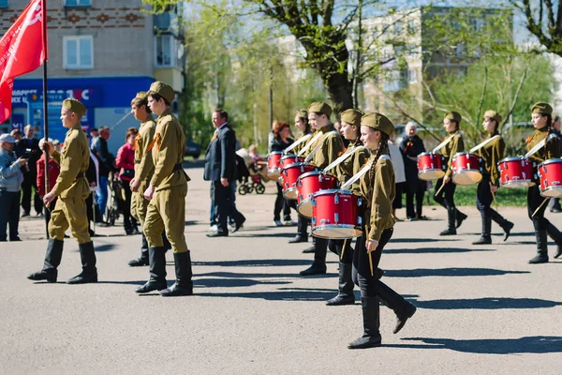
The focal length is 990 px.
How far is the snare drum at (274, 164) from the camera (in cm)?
1404.3
